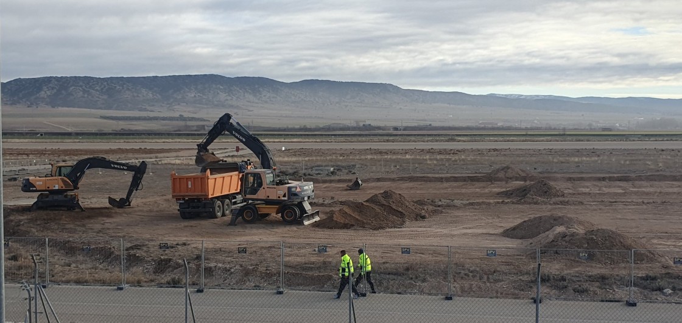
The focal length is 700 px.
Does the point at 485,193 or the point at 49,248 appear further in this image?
the point at 485,193

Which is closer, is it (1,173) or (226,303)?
(1,173)

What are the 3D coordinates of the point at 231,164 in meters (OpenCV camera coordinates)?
(-5.02, 0.15, 32.12)

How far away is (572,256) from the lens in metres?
21.1

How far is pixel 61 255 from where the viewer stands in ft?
76.3

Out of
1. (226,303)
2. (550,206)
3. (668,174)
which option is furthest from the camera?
(668,174)

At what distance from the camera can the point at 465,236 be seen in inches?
1030

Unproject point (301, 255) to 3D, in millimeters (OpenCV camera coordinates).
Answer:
(-1261, 2974, 22219)

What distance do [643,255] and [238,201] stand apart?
58.6 feet

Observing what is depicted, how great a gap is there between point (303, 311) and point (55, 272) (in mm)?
8663

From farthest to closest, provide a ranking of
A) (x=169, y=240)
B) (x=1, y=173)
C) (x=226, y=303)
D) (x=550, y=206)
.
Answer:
1. (x=550, y=206)
2. (x=169, y=240)
3. (x=226, y=303)
4. (x=1, y=173)

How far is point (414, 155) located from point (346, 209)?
4035 centimetres

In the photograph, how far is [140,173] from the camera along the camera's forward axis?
108 feet

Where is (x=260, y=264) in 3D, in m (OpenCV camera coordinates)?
(-2.35, 3.03, 20.61)

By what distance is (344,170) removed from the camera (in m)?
54.2

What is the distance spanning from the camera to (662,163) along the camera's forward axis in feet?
189

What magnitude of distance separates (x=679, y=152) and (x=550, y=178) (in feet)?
109

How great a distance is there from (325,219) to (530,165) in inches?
1326

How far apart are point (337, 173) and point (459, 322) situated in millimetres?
38272

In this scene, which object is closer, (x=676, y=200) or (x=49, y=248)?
(x=49, y=248)

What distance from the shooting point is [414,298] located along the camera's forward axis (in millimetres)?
16484

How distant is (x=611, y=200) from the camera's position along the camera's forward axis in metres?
36.0

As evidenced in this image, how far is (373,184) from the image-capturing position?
44.9 metres
